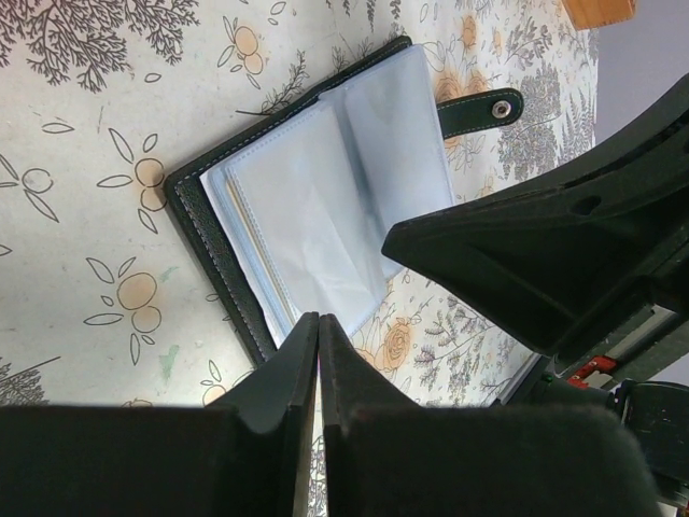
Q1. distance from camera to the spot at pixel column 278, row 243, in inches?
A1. It's 6.6 inches away.

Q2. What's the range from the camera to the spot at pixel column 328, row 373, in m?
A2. Depth: 0.094 metres.

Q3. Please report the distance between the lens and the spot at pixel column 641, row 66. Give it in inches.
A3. That's 22.6 inches.

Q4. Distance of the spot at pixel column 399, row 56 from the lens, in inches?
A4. Roughly 8.4 inches from the viewpoint.

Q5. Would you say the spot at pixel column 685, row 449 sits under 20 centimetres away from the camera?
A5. no

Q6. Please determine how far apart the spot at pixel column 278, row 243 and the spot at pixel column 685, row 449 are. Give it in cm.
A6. Around 35.7 centimetres.

